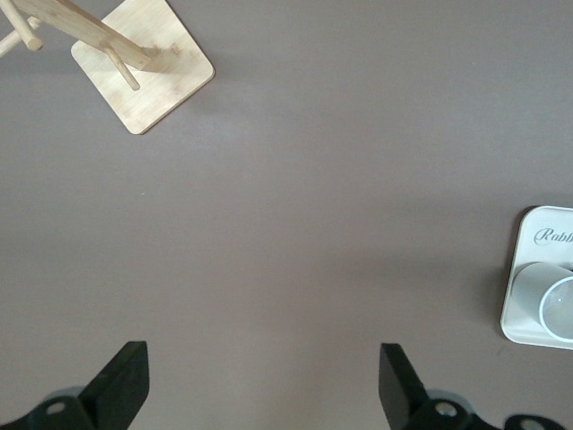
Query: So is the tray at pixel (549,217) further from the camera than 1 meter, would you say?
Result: No.
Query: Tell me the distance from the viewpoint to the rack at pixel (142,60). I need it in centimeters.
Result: About 55.7 centimeters.
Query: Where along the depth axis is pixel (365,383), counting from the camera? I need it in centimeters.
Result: About 64.8 centimeters.
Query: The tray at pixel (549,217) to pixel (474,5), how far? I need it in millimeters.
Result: About 331 millimeters.
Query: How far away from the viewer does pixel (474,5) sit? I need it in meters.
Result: About 0.554 meters.
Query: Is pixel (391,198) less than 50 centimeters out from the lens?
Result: No.
